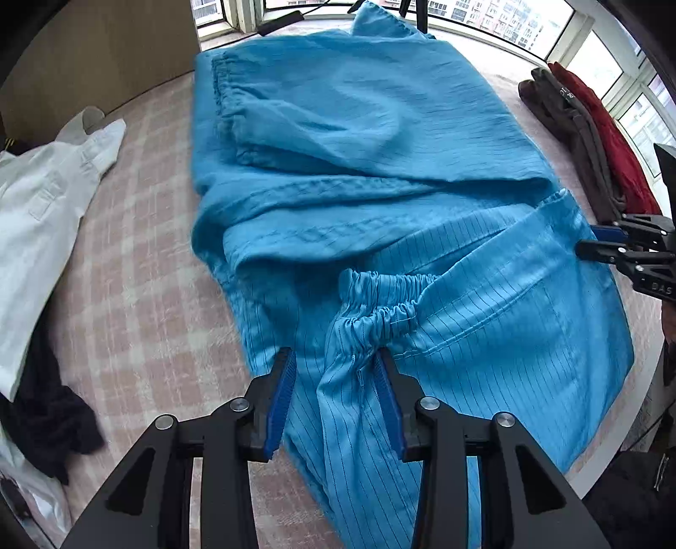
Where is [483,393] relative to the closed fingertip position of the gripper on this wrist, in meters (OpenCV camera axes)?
(0.095, 0.035, 0.004)

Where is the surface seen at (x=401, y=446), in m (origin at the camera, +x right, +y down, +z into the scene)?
(0.020, 0.048, 0.065)

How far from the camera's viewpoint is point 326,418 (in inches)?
4.46

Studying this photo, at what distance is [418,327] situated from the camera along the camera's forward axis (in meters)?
0.126

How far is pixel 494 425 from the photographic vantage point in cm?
6.1

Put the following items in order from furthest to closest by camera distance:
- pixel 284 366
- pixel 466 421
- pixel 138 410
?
pixel 138 410 > pixel 284 366 > pixel 466 421

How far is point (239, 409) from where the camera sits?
0.074m

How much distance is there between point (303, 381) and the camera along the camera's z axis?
12.5 cm

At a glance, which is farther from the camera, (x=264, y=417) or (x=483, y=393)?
(x=483, y=393)

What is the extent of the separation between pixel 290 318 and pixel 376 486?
102 mm

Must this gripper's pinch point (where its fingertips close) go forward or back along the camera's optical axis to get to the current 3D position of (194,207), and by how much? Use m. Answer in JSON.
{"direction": "forward", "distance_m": 0.059}

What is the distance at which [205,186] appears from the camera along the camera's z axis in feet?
0.483

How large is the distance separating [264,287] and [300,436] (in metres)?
0.080

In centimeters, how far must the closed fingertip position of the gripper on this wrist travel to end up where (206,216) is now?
10.6

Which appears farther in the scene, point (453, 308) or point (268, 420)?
point (453, 308)

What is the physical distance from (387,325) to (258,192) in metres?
0.104

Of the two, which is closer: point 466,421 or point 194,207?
point 466,421

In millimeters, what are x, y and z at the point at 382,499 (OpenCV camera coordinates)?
(26, 116, 102)

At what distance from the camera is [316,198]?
5.80 inches

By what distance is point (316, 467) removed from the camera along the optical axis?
0.366 ft

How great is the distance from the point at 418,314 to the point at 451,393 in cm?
5.5

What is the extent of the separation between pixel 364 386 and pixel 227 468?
0.266ft

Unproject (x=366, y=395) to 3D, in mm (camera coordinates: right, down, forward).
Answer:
(16, 56, 122)

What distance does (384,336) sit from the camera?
0.119 m

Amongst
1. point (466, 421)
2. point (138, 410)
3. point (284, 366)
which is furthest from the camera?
point (138, 410)

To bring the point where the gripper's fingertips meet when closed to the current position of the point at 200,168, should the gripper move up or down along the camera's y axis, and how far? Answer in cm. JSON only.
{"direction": "up", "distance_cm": 11.5}

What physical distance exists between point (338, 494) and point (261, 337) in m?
0.093
